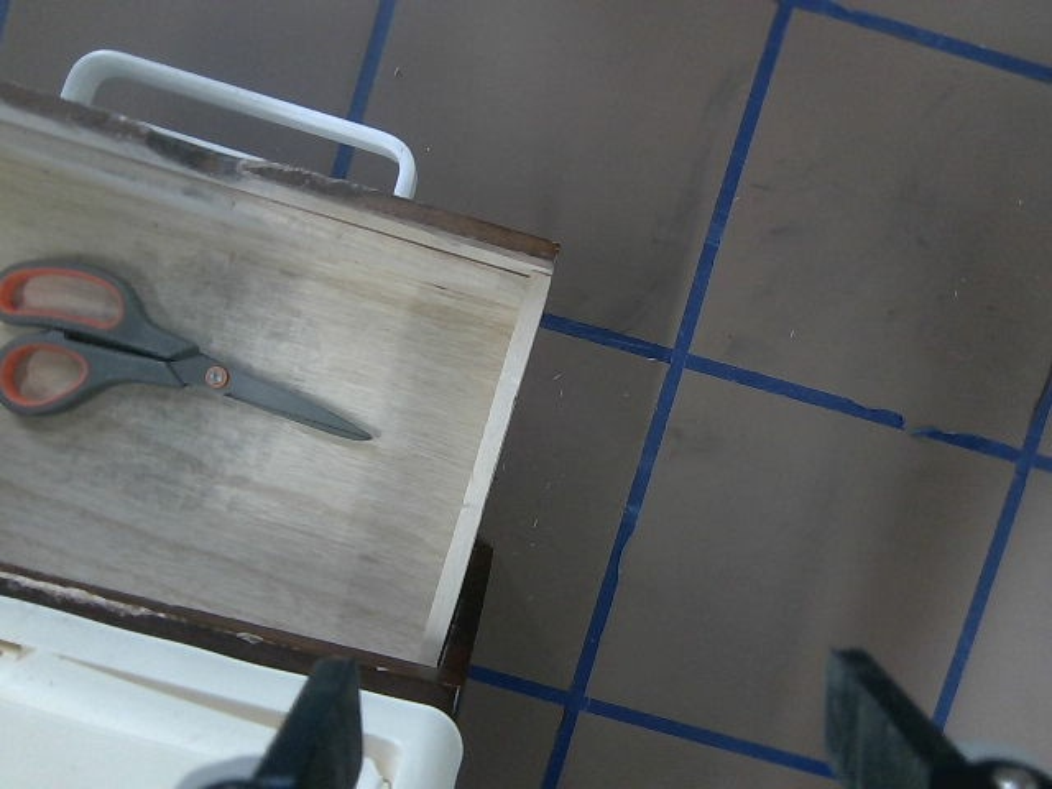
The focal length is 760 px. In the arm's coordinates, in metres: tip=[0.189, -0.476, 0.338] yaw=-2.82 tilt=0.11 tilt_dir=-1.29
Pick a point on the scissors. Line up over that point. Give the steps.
Scissors: pixel (101, 341)
Spot straight below the gripper: (551, 487)
Offset right in the picture ≈ -0.222 m
Offset up in the picture ≈ 0.092 m
Picture right, in the arm's axes = (cos(yaw), sin(yaw)) = (cos(-2.82), sin(-2.82)) = (-0.949, -0.316)
Picture up, in the arm's axes = (-sin(yaw), cos(yaw)) = (0.316, -0.949)
Move = offset right × picture right + offset up × picture up = -0.222 × (-0.949, -0.316) + 0.092 × (0.316, -0.949) = (0.240, -0.017) m
New position = tip + move = (0.189, -0.476) + (0.240, -0.017) = (0.429, -0.493) m
Distance to move = √(0.240² + (-0.017)²) = 0.241 m
Lined up to begin with (within 0.02 m)? 0.241 ≥ 0.02, so no
